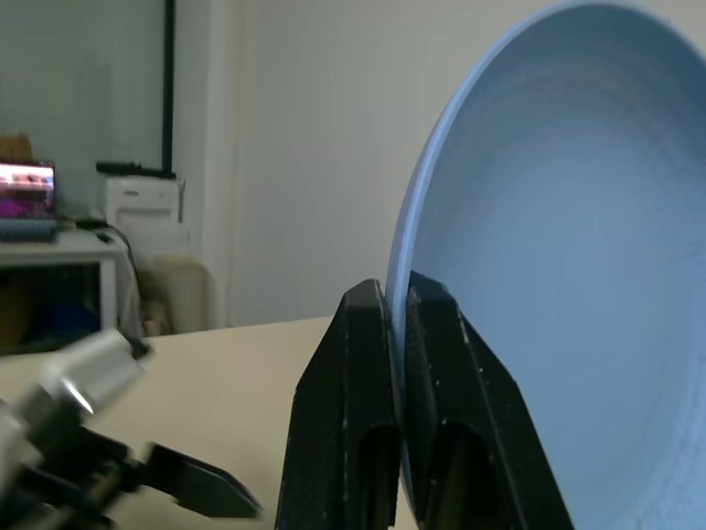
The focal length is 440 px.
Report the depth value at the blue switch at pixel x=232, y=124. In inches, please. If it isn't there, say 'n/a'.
n/a
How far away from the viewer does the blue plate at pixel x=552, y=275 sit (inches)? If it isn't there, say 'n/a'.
5.2
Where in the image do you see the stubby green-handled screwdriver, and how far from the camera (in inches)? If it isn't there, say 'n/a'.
n/a
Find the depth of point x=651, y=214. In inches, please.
6.2
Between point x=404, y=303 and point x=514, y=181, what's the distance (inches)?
2.7
